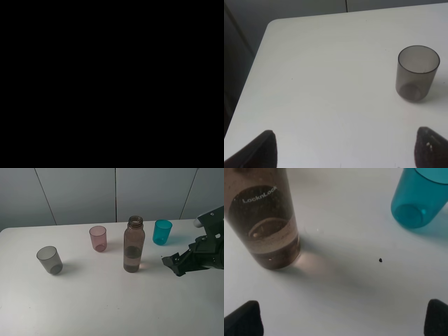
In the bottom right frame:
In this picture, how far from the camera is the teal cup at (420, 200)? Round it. 9 inches.
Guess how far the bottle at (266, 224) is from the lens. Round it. 6 inches.
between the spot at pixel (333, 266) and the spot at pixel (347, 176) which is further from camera The spot at pixel (347, 176).
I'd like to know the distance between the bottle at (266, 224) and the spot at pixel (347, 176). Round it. 9 inches.
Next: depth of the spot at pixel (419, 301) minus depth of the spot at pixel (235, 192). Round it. 4 inches.
